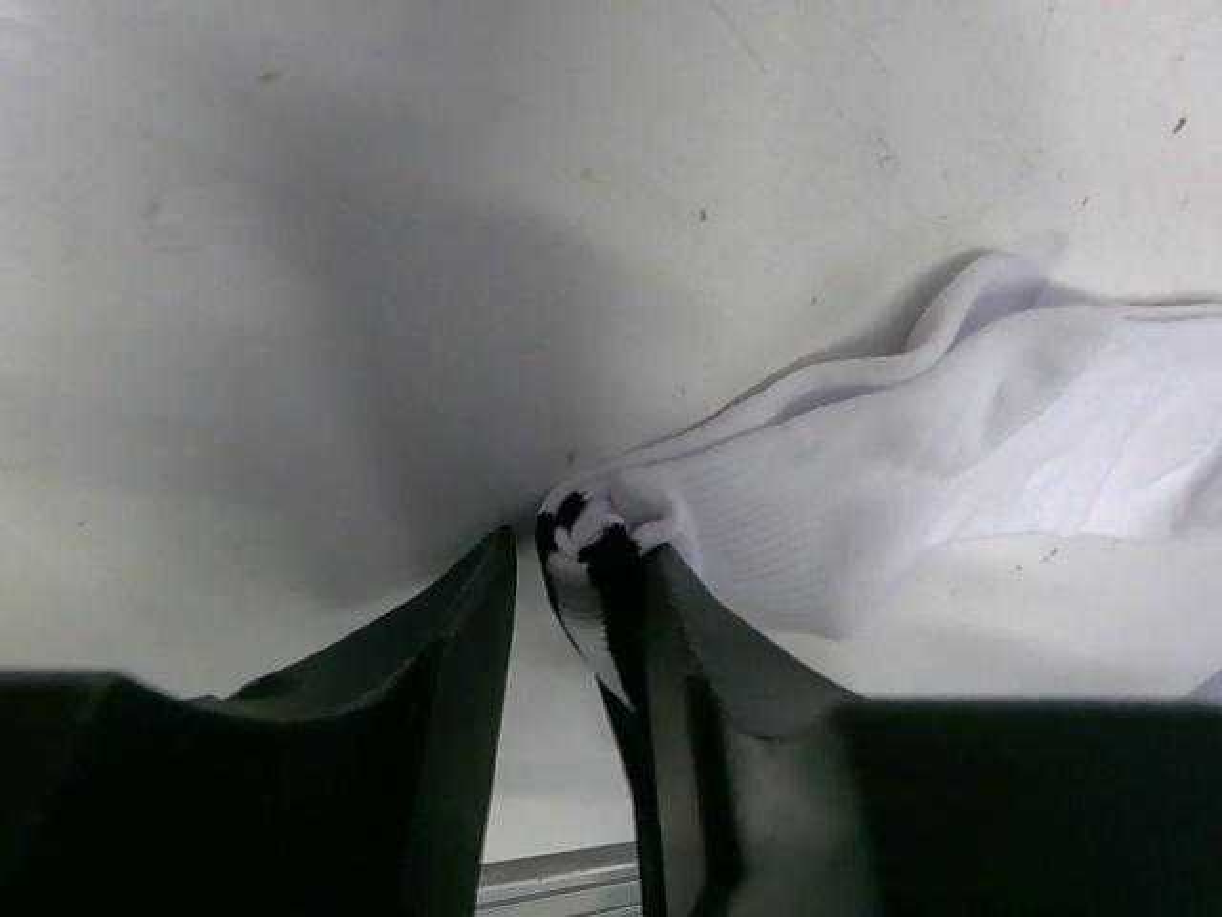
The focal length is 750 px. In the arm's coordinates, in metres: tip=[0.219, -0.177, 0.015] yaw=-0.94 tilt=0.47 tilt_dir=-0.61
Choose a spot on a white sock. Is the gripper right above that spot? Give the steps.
White sock: at (1033, 409)
Going straight down, the gripper lands at: (578, 552)
Gap right in the image ~ 0.121 m
Gap up in the image ~ 0.000 m
Image right, in the arm's axes = (cos(yaw), sin(yaw)) = (cos(-0.94), sin(-0.94)) = (0.590, -0.808)
Image up, in the arm's axes = (-sin(yaw), cos(yaw)) = (0.808, 0.590)
Move = gap right * image right + gap up * image up = 0.121 * (0.590, -0.808) + 0.000 * (0.808, 0.590) = (0.071, -0.098) m
Goal = tip + move = (0.219, -0.177) + (0.071, -0.098) = (0.290, -0.275) m
Distance to move = sqrt(0.071**2 + (-0.098)**2) = 0.121 m
Lined up (within 0.02 m)? 0.121 >= 0.02, so no
